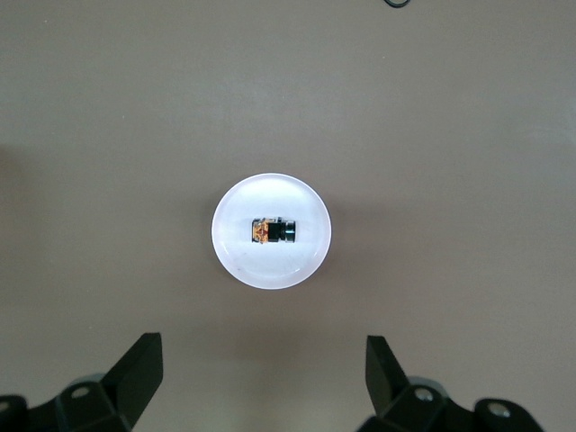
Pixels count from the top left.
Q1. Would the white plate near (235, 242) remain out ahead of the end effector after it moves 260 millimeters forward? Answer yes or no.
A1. Yes

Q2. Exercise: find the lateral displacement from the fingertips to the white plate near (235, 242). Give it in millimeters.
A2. left: 72

